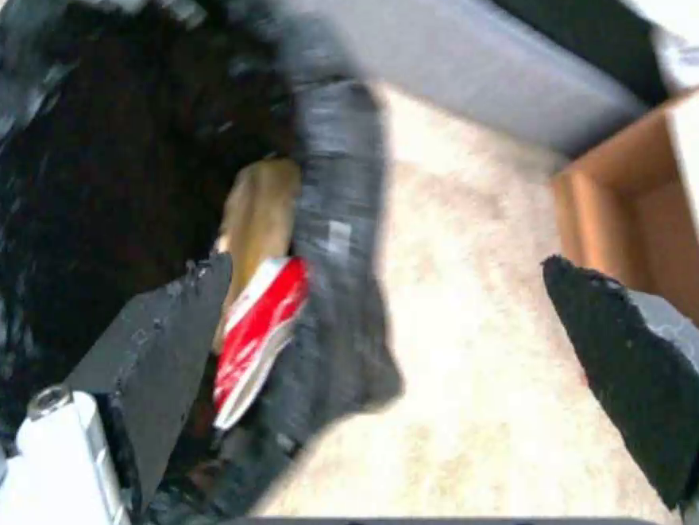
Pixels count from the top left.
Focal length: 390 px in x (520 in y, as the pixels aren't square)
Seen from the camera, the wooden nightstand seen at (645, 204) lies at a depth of 104.0 centimeters.
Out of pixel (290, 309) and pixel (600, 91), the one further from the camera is pixel (600, 91).
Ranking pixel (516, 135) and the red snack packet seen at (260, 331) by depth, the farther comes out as pixel (516, 135).
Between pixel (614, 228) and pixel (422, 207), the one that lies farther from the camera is pixel (614, 228).
